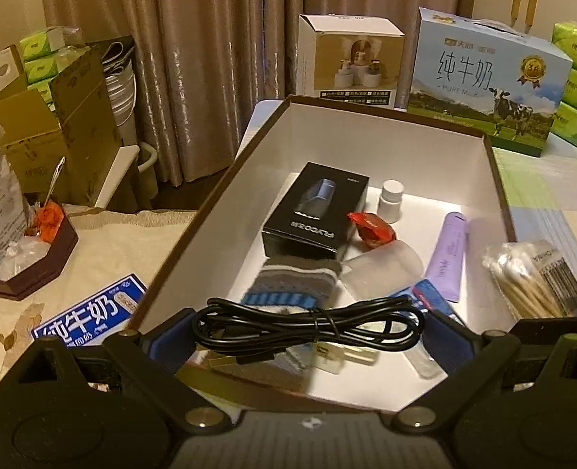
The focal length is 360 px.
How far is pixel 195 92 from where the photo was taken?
1.43 m

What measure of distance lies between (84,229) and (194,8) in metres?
0.95

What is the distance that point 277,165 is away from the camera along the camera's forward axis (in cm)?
41.8

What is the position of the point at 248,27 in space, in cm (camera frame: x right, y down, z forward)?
(-16.4, -79.2, 123.1)

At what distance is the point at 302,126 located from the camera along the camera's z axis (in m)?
0.43

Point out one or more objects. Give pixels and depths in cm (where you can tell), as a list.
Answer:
- red packet (372,226): 34.9 cm
- coiled black cable (312,327)
- milk carton box (491,80): 47.3 cm
- white bottle (392,199): 39.2 cm
- purple tube (448,255): 35.4 cm
- sock (292,283): 30.2 cm

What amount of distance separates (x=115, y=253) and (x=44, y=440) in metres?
0.78

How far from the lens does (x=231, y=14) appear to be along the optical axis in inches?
46.88

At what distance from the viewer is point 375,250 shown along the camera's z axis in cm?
35.3

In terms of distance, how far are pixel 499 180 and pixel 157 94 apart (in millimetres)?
1391

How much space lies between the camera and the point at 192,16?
120.6 cm

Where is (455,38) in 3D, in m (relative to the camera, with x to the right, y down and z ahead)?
(0.250, -0.297, 0.449)

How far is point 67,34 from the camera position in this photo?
891mm

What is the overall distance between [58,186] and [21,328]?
1.334ft

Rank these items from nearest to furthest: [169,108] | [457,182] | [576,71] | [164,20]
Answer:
[457,182]
[576,71]
[164,20]
[169,108]

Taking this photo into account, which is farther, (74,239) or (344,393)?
(74,239)

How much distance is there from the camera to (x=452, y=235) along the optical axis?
36.7 centimetres

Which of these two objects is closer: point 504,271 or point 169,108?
point 504,271
